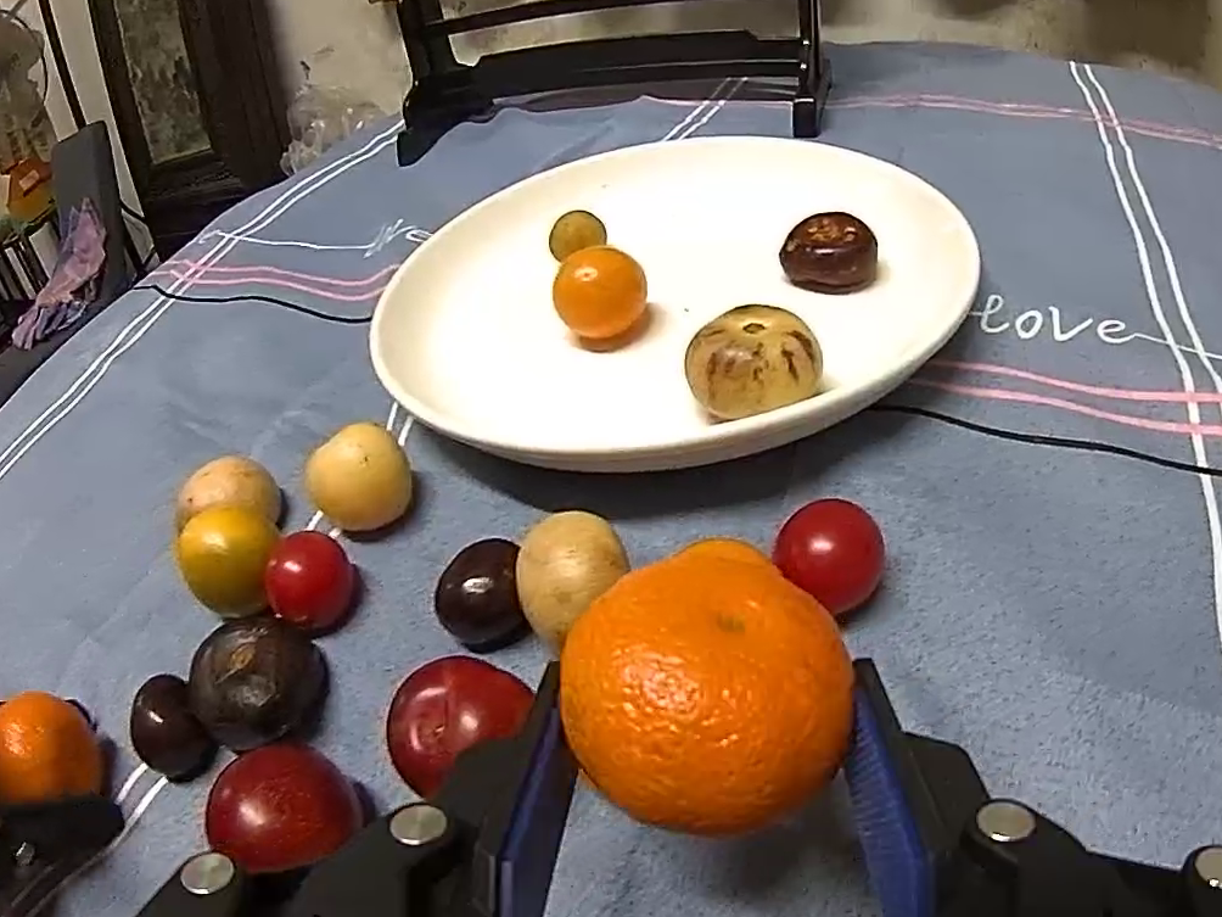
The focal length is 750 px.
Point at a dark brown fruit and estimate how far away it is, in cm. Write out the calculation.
Pixel: (830, 249)
Opposite edges: (780, 250), (876, 250)
Apparent size = 876 - 780 = 96 px
Actual size: about 4.1 cm
Depth = focal length * actual size / apparent size = 750 * 4.1 / 96 = 32.0 cm
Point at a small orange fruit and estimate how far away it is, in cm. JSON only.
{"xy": [708, 683], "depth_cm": 9.8}
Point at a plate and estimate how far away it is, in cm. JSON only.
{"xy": [471, 347], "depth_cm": 31.3}
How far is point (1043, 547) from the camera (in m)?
0.208
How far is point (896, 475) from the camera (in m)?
0.236
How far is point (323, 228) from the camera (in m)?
0.463
